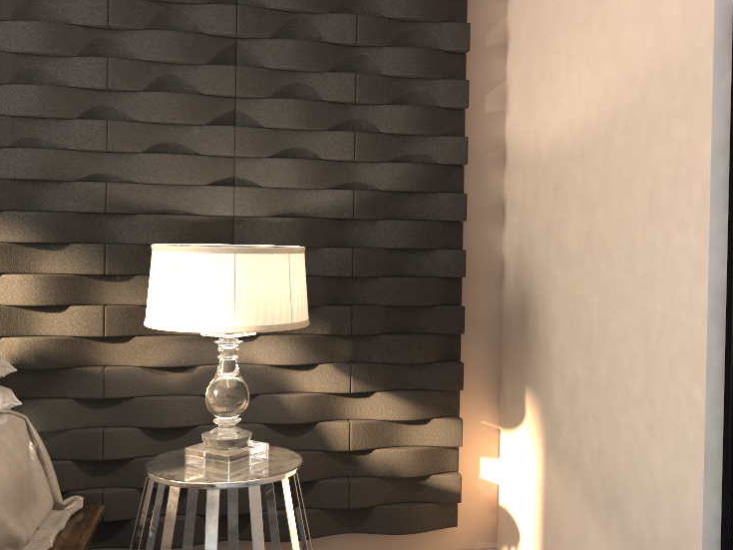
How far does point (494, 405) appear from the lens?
3.21 metres

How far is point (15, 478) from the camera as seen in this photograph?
2.46 m

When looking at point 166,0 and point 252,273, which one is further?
point 166,0

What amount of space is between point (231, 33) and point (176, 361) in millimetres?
1095

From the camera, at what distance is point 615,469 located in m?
2.18

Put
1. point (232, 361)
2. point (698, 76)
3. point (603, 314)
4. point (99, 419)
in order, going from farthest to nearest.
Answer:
point (99, 419) → point (232, 361) → point (603, 314) → point (698, 76)

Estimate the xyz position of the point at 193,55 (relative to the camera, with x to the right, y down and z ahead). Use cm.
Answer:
(-56, -72, 291)

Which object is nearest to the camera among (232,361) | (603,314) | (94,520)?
(603,314)

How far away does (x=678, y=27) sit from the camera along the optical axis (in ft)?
6.07

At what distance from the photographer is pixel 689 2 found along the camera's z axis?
1800mm

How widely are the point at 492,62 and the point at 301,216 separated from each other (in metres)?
0.90

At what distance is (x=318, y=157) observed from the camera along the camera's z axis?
9.86 feet

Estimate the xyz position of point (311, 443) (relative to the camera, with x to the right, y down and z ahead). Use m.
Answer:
(-0.19, 0.58, 3.05)

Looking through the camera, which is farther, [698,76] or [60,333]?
[60,333]

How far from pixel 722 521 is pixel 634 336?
0.48m

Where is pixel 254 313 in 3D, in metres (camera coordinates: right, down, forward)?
(-0.30, 0.10, 2.39)

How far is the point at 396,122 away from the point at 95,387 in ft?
4.33

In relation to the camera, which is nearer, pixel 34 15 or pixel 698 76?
pixel 698 76

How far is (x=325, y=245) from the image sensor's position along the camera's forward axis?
9.91ft

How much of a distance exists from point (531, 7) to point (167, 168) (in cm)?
131

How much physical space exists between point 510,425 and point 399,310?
22.1 inches

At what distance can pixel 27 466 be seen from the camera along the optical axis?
2.60 m

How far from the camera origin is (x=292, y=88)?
9.81 ft
